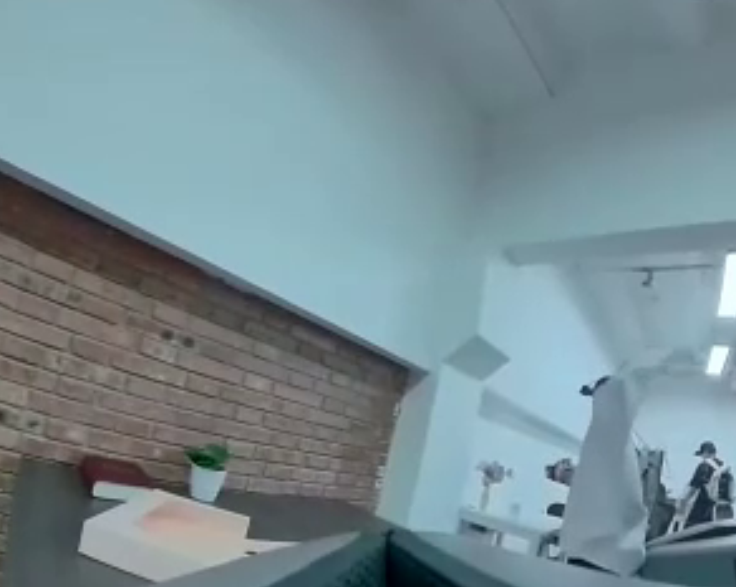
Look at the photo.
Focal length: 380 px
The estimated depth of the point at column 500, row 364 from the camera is 1.95m.
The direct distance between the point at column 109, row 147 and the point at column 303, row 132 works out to 0.69m.
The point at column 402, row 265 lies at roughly 1.72m from the camera.
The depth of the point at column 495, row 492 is 2.12m.
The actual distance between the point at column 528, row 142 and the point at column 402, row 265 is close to 1.21m.
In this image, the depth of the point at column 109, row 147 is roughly 0.92m.
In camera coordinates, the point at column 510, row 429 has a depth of 2.62m.
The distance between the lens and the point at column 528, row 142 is 2.15m.
